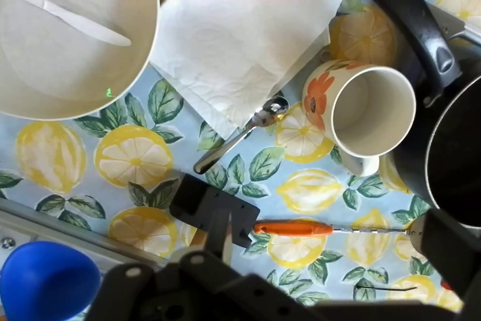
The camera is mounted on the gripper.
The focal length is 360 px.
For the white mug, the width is 8.4 cm.
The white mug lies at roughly 40.2 cm from the camera.
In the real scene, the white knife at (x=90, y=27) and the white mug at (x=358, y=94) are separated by 28.1 cm, point to point.
